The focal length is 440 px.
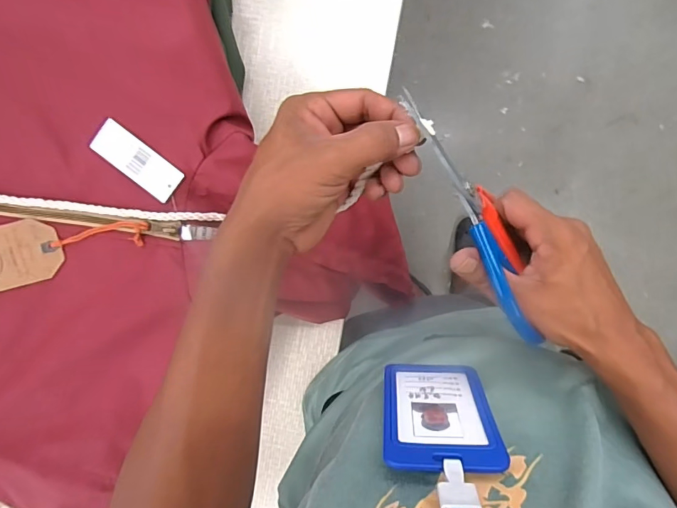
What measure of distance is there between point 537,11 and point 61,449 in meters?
1.34

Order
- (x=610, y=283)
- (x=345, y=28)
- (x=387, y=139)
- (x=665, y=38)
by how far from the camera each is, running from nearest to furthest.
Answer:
(x=387, y=139), (x=610, y=283), (x=345, y=28), (x=665, y=38)

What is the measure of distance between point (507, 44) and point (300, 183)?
1137mm

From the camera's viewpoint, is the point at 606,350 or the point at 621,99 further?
the point at 621,99

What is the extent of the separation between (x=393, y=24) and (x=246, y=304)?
343mm

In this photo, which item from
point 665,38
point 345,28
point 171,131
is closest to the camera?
point 171,131

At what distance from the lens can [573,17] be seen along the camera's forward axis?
1.14m

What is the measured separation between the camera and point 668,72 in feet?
3.68

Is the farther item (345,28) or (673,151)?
(673,151)

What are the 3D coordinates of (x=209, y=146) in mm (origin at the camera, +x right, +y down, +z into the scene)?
(-112, -94, 399)

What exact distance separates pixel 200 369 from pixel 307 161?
14.0 cm

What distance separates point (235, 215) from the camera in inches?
10.57

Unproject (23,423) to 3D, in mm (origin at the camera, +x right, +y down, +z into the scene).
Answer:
(-279, 151, 418)

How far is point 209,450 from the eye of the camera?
270mm

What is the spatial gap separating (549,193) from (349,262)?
3.097 ft

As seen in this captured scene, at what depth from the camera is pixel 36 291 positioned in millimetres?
436

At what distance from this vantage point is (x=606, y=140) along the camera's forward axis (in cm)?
116.4

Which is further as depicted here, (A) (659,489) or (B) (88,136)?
(B) (88,136)

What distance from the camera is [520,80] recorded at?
1163mm

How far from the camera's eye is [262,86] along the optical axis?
0.48 metres

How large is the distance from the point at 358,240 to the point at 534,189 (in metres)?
0.92

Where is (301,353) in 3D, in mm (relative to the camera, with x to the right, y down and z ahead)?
(-42, 115, 515)

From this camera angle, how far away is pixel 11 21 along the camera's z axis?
385mm
